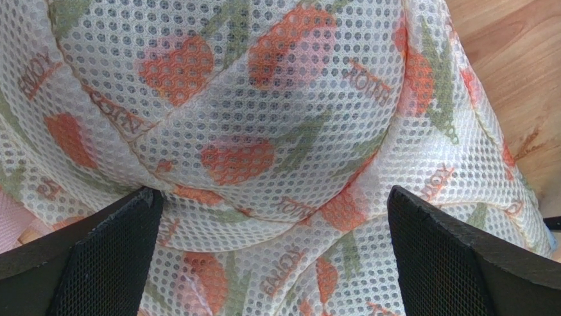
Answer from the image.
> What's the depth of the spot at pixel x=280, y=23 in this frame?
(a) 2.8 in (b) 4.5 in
b
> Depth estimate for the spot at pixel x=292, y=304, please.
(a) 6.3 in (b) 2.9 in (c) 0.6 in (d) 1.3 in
a
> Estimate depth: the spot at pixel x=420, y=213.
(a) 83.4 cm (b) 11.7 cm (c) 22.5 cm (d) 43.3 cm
b
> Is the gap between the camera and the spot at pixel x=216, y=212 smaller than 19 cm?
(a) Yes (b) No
a
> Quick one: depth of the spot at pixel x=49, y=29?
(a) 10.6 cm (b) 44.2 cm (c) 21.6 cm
a
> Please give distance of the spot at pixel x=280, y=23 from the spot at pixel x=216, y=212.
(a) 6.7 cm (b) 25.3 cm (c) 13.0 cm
a
